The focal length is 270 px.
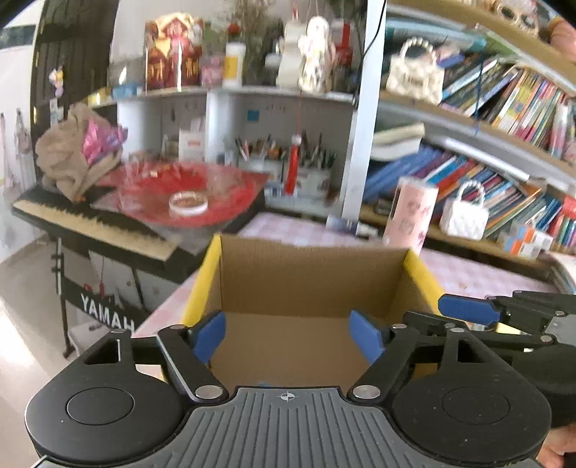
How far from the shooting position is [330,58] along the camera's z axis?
1.630 feet

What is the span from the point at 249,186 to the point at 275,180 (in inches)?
4.05

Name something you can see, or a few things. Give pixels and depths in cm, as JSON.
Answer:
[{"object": "tape roll", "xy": [188, 203], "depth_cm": 51.3}, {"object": "Yamaha keyboard", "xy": [90, 223], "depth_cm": 50.2}, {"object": "cardboard box", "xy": [310, 284], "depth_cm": 33.2}]

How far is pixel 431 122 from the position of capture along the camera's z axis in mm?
565

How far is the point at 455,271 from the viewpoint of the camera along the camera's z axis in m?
0.506

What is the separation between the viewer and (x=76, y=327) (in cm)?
88.8

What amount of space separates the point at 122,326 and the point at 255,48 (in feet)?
3.167

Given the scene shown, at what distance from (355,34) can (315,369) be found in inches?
28.70

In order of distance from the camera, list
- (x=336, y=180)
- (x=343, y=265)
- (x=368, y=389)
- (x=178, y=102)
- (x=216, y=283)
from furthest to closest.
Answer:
(x=178, y=102), (x=336, y=180), (x=343, y=265), (x=216, y=283), (x=368, y=389)

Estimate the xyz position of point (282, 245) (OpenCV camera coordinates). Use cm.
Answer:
(-0.8, -0.3, 30.5)

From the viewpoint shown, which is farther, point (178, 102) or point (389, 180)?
point (178, 102)

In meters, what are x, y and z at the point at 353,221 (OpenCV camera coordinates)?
(0.143, -0.060, 0.588)

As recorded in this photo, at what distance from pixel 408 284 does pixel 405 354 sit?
9.70 inches

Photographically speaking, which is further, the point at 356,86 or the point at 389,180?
the point at 389,180

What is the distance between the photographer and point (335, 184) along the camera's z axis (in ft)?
2.556

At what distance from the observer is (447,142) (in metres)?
0.502

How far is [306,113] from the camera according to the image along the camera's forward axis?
78.5 centimetres

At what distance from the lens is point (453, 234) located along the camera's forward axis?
0.564 m
